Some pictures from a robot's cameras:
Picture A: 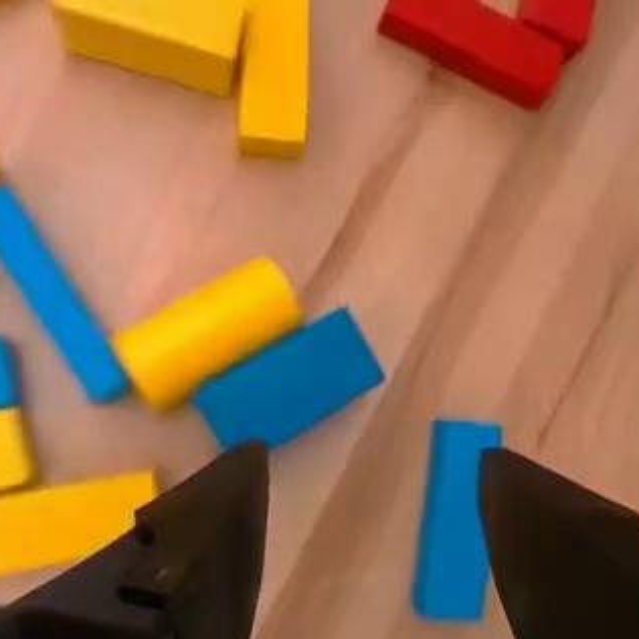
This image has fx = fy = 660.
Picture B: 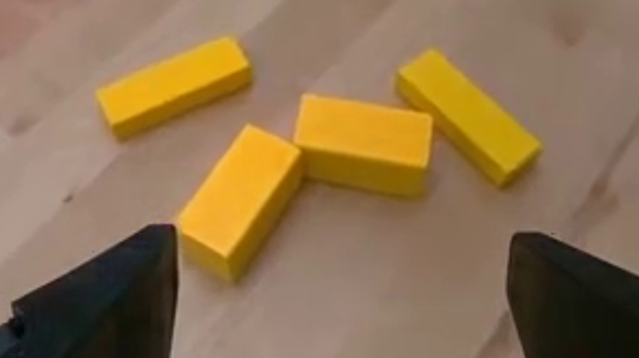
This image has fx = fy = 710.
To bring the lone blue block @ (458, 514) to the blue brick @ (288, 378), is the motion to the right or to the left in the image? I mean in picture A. left
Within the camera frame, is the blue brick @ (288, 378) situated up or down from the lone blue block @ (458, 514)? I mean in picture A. up
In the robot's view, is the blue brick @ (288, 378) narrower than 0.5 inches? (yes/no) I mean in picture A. no
